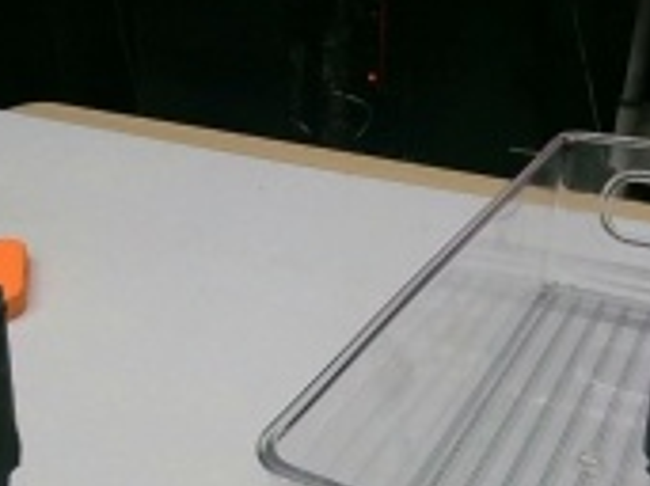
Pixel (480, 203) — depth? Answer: around 50.0 centimeters
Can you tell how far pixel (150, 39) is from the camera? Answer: around 177.1 centimeters
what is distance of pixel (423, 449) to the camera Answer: around 26.8 centimeters
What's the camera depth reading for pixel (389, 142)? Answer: around 229.7 centimeters
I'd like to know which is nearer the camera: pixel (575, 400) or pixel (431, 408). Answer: pixel (431, 408)
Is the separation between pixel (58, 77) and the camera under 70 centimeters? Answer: no
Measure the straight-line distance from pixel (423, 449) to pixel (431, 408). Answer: around 1.4 centimeters
